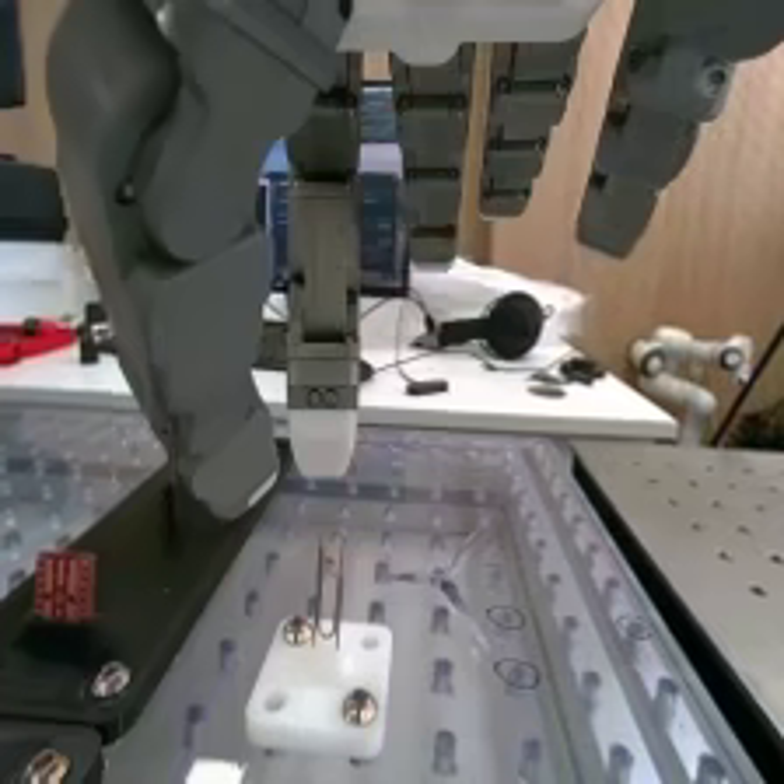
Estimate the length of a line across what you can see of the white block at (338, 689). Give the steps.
Real size ≈ 4.0 cm
Edges: (255, 683), (388, 693)
Size in the image = √((388 - 255)² + (693 - 683)²) = 133 px
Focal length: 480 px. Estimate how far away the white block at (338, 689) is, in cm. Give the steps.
Distance from the camera = focal length × real size / size in the image = 480 × 4.0 / 133 = 14.4 cm
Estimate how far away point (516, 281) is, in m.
1.04
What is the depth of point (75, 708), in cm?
13.3
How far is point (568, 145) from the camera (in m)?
2.27
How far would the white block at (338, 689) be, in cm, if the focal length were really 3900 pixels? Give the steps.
Distance from the camera = focal length × real size / size in the image = 3900 × 4.0 / 133 = 117.3 cm
